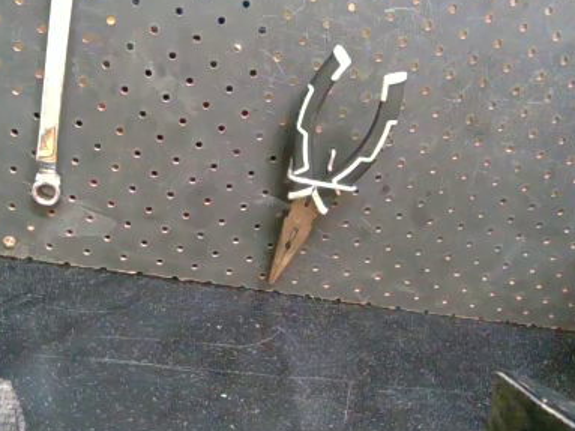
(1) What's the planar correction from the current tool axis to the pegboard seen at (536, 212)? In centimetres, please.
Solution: Right 21.0 cm, down 8.2 cm.
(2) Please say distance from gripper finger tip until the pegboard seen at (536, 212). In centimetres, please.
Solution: 36.0 cm.
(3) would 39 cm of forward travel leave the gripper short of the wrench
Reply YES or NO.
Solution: NO.
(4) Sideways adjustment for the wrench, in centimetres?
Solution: Left 14.8 cm.
